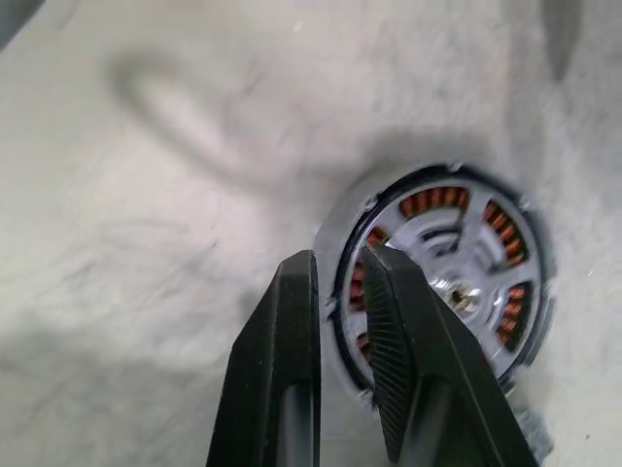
1. Pixel <31, 391> to pixel <47, 451>, how far (cm)? Format: JSON
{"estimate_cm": 2.2}
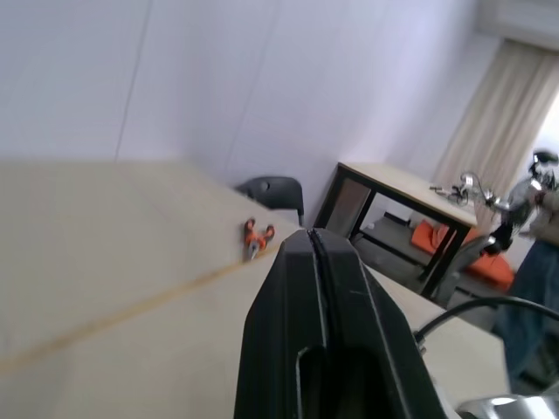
2. Pixel <314, 237> to pixel <116, 319>, how far (cm)? Format: JSON
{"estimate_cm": 31.9}
